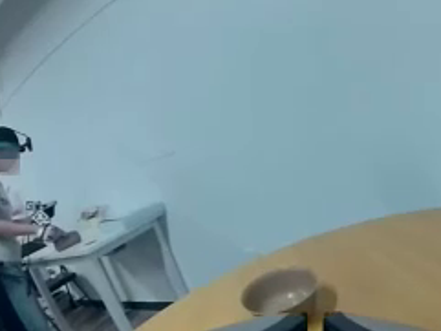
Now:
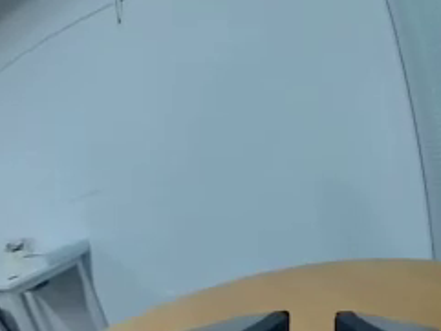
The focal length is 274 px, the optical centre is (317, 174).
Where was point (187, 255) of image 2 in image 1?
[264, 212]
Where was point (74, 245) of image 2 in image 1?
[149, 208]
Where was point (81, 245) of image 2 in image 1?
[156, 208]
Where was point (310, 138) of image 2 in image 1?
[389, 85]
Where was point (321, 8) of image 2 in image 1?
out of view
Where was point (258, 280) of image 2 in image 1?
[364, 230]
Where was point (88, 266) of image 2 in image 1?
[165, 227]
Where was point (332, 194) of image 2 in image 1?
[414, 145]
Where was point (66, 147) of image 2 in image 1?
[133, 114]
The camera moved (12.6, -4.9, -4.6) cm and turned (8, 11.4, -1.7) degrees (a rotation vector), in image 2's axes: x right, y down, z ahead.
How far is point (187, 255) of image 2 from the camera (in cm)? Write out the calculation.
Match in image 1: (264, 212)
Lens distortion: too large to triangulate
Estimated depth ≈ 133.3 cm
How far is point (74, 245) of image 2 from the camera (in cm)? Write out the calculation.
Match in image 1: (149, 208)
Lens distortion: too large to triangulate
Estimated depth ≈ 124.3 cm
